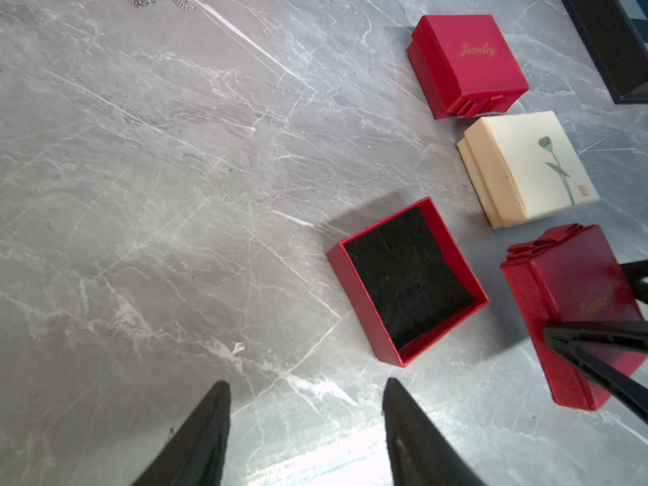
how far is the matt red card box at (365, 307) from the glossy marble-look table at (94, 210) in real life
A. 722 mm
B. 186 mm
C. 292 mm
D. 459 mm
B.
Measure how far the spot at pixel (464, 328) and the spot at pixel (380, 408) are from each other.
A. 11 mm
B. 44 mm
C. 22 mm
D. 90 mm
D.
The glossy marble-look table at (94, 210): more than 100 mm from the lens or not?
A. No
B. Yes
B.
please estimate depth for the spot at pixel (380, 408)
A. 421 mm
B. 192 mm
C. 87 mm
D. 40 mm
B.
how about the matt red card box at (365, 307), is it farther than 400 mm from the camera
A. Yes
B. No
B.
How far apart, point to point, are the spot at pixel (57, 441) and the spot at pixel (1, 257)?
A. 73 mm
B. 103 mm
B.
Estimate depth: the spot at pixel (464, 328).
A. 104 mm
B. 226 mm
B.
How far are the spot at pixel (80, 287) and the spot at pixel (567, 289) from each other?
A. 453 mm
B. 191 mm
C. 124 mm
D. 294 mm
D.
